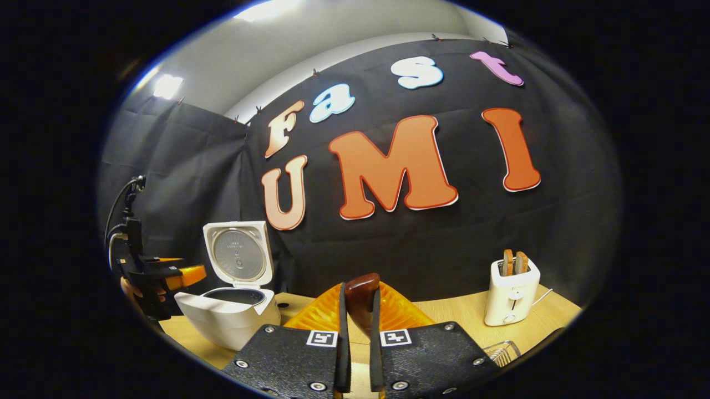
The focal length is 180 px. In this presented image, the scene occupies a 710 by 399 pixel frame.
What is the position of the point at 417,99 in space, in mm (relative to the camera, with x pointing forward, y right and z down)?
(480, 209, -401)

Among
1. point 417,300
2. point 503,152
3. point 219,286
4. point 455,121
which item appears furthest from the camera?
point 219,286

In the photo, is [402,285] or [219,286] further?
[219,286]

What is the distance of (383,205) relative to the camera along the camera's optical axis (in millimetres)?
520

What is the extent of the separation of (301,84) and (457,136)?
918 millimetres

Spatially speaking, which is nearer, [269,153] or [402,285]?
[402,285]

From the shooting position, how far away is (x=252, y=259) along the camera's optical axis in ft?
1.506

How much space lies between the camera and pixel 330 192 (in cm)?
59.1

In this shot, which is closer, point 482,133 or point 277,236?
point 482,133

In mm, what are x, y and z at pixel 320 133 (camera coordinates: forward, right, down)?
(637, -139, -308)

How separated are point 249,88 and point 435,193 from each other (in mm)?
2032

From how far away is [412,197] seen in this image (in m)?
0.488

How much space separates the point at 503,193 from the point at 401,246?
0.365 metres

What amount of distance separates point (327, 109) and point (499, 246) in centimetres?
84.6

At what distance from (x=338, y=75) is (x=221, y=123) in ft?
3.052

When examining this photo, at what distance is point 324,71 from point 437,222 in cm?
102.1

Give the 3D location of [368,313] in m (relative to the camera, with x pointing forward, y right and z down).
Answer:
(0.109, 0.009, 0.094)

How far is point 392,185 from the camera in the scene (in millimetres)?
508

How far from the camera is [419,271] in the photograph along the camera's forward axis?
19.43 inches

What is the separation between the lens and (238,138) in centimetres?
105.0

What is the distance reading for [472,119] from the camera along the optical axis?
40.4cm

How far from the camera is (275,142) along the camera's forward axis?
2.584 feet

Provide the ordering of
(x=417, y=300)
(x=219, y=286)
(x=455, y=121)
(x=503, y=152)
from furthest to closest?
1. (x=219, y=286)
2. (x=417, y=300)
3. (x=455, y=121)
4. (x=503, y=152)
